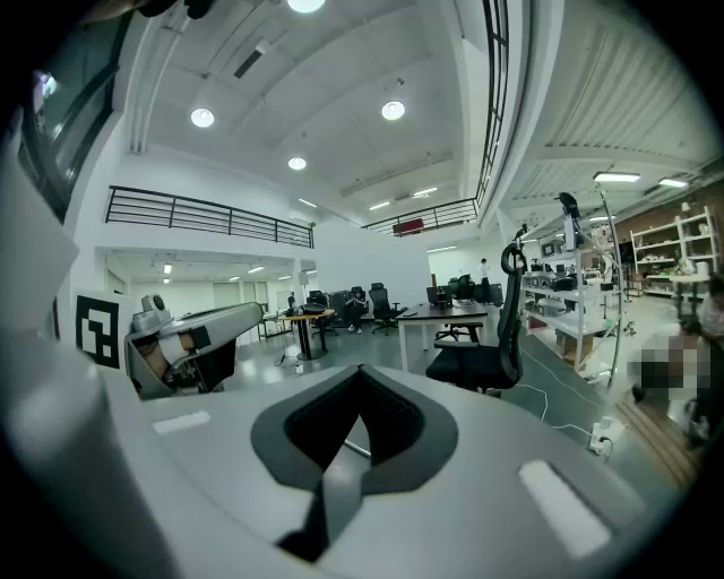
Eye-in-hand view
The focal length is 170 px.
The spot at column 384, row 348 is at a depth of 8.8 ft.
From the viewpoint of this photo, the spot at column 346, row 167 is 19.0 ft away.
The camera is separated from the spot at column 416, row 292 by 14.3 ft.
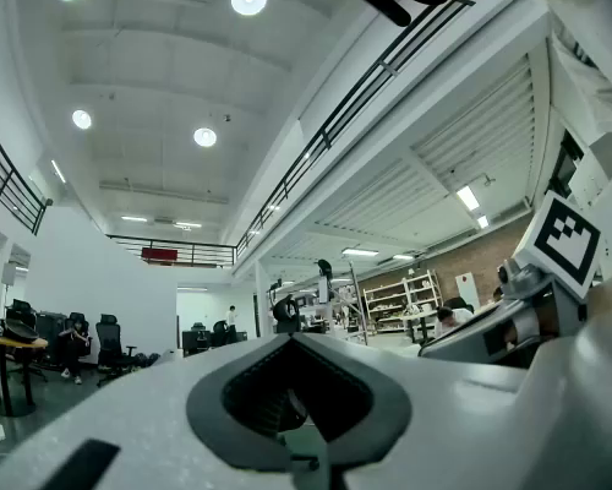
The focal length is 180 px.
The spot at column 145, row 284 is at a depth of 10.0 ft.
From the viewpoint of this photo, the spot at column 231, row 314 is 16.9 ft away.
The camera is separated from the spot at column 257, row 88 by 11.4 ft.
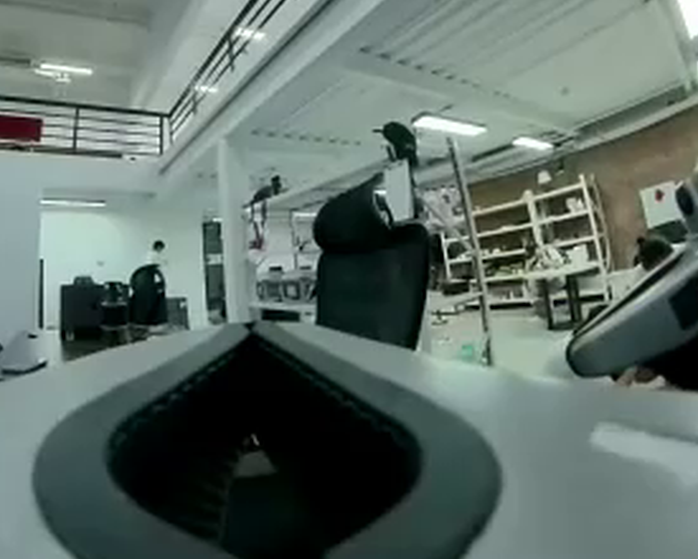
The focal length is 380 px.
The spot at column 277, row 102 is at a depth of 9.6 ft.
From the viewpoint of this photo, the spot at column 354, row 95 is 11.0 ft away.
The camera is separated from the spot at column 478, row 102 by 12.0 ft.
